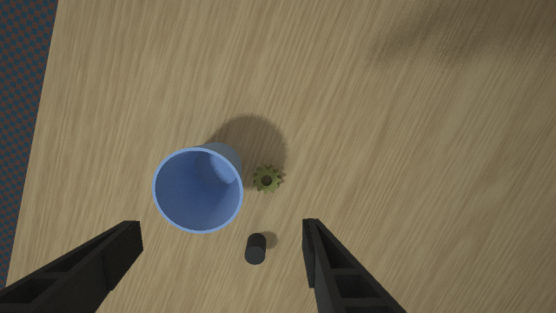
Along the gripper's pointing direction, the cup lies ahead of the fingertips by 24.6 centimeters.
For the fingers to line up with the cup, the hand should shift 7.2 centimeters left.
To bring the tool in line with the surface at [546, 28], nudge it right.
The tool-frame vertical offset from the gripper line to the cylinder comes out to 14.9 centimeters down.
Pointing the fingers straight at the surface at [402, 247] calls for a shift of 18.8 centimeters right and 16.6 centimeters down.
Seen from the wrist camera, the gear is offset from the fingertips by 0.7 centimeters right.
Only counting the approach direction, the cylinder is forward of the fingertip plane by 22.9 centimeters.
